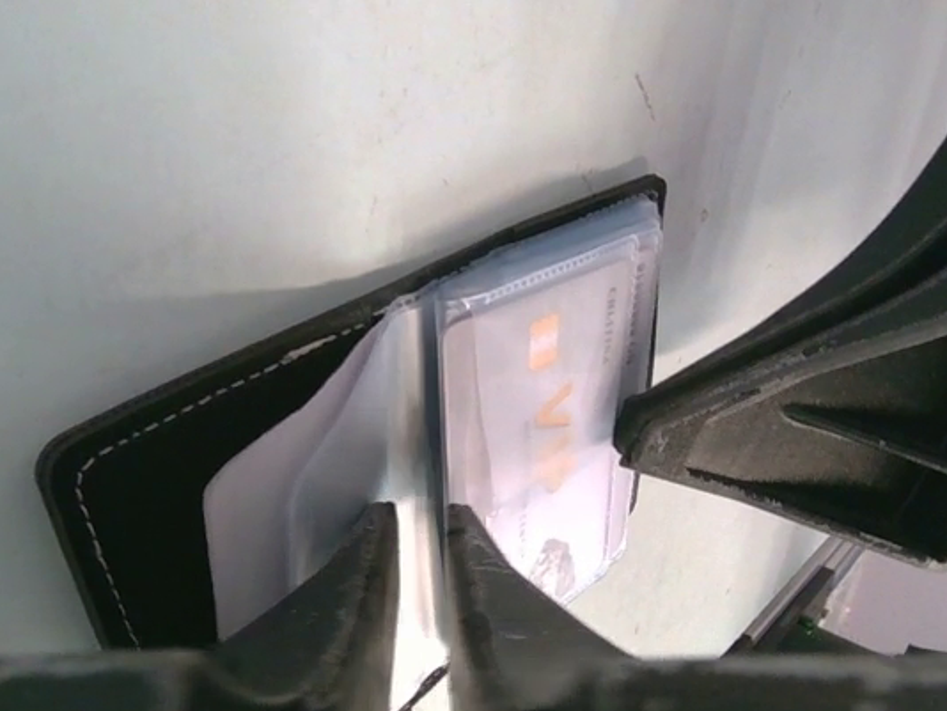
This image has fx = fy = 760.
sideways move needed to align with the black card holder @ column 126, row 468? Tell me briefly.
1.6 inches to the left.
